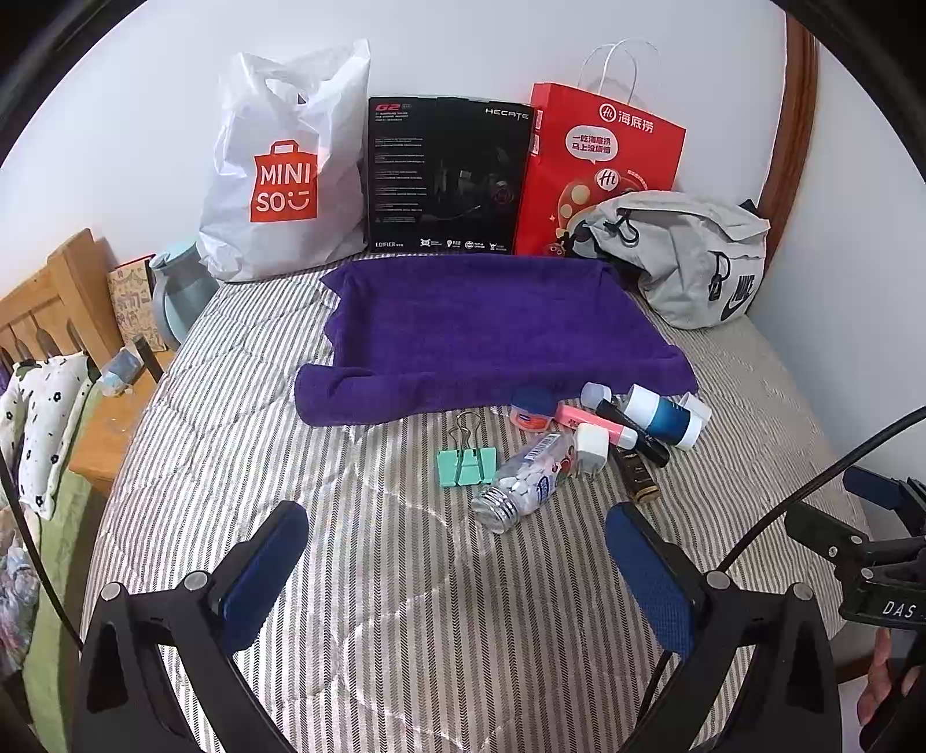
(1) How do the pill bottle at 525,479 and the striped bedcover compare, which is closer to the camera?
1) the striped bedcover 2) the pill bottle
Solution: 1)
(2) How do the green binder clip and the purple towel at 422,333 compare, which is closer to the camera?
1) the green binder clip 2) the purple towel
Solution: 1)
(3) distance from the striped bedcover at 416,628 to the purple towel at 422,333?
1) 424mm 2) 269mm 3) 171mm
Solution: 2)
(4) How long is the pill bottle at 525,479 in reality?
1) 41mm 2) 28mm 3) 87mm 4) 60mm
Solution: 3)
